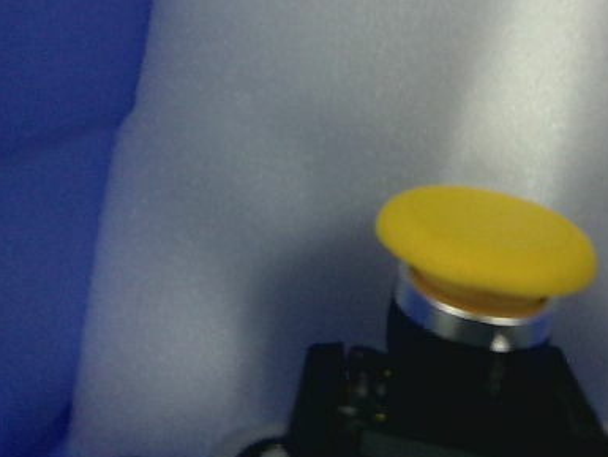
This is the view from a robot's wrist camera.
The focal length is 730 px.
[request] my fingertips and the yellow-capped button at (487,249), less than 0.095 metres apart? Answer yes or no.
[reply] Yes.
